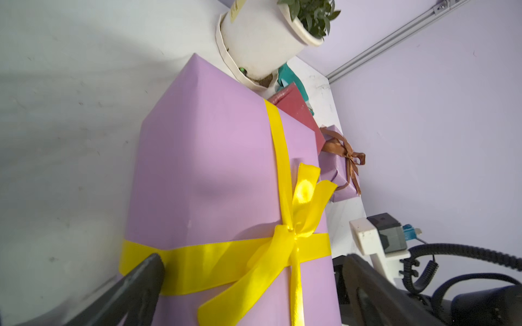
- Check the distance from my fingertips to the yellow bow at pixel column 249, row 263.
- 1.6 centimeters
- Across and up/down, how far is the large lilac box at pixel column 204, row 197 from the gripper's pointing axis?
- left 3.0 centimeters, up 2.4 centimeters
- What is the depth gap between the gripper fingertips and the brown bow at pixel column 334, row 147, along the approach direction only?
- 31.8 centimeters
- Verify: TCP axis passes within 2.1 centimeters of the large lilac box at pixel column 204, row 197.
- no
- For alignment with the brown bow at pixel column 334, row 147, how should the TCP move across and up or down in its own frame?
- right 17.5 centimeters, down 7.3 centimeters
